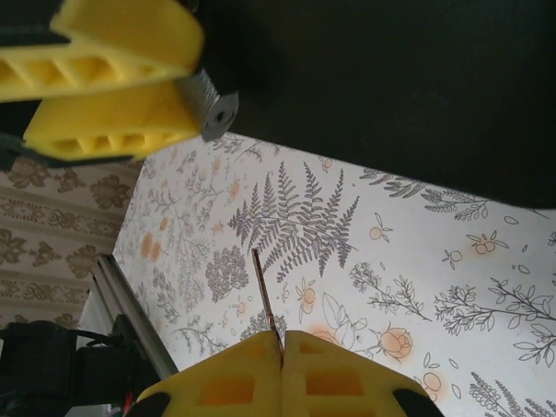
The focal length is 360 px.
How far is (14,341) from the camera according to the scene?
1.145 feet

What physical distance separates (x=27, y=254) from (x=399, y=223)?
2.161 feet

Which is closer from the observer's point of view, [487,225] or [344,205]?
[487,225]

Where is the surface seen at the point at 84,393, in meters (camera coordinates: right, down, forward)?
(-0.209, 0.199, 0.380)

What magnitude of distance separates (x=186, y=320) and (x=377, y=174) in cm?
25.7

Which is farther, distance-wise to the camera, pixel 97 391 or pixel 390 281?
pixel 97 391

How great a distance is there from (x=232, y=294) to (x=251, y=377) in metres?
0.26

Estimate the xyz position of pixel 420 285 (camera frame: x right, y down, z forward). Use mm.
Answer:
(78, 42, 196)

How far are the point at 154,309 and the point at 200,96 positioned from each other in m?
0.38

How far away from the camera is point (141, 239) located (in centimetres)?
53.9

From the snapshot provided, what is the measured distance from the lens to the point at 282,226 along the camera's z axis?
11.71 inches

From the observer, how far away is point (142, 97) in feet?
0.42

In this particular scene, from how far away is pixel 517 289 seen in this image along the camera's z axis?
16.1cm

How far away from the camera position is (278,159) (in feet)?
1.06

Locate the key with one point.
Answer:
[265,300]

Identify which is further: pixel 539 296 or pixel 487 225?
pixel 487 225

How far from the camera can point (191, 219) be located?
42.8cm

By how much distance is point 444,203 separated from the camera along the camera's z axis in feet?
0.65
